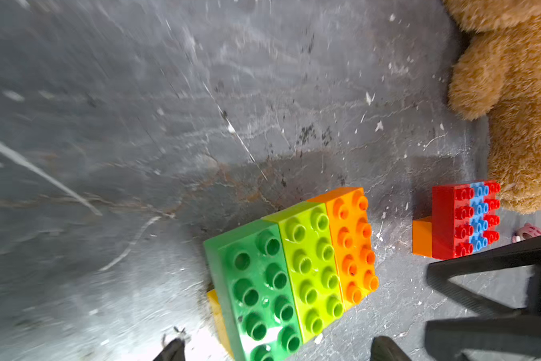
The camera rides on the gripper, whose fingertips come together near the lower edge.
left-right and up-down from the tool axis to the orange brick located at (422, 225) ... right by 5.4 inches, down by 1.8 inches
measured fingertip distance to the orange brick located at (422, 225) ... 8.5 inches
